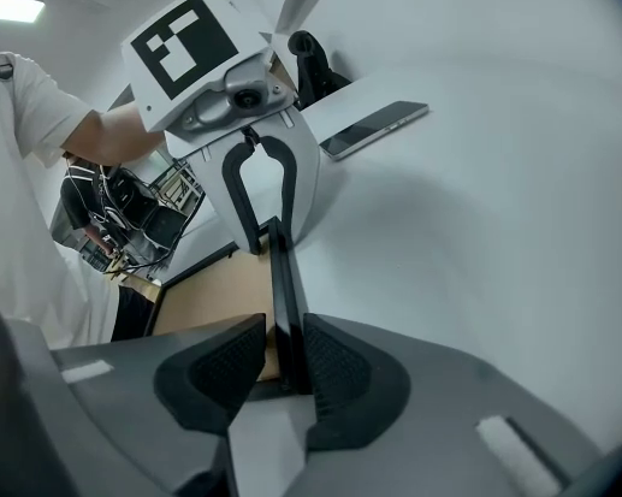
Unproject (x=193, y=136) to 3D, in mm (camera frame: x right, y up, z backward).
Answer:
(-88, 83, -103)

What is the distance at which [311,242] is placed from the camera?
0.545 ft

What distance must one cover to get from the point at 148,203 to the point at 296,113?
1268 mm

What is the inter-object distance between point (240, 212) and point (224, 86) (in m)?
0.094

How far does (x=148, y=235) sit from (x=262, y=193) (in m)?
1.110

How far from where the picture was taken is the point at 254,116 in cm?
10.7

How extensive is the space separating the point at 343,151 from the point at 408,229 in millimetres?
149

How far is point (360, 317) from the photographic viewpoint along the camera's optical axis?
109 mm

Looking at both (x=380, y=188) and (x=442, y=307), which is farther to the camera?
(x=380, y=188)

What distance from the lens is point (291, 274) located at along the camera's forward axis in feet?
0.507

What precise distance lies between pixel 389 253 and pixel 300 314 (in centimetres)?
8.0

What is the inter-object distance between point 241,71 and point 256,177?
28.6 cm

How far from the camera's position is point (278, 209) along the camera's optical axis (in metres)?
0.223

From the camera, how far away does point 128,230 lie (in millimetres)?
785

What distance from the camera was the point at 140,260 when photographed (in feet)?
3.053

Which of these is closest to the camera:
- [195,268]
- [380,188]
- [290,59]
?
[380,188]

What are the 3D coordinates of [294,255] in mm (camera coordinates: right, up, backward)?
(-15, -7, -165)

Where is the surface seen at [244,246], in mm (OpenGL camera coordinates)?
(-57, 1, -149)

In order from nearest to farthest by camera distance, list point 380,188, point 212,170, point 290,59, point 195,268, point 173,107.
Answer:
point 173,107, point 212,170, point 380,188, point 195,268, point 290,59

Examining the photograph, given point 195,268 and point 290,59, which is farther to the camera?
point 290,59

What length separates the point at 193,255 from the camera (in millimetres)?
264

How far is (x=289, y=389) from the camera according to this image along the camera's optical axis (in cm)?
9.2
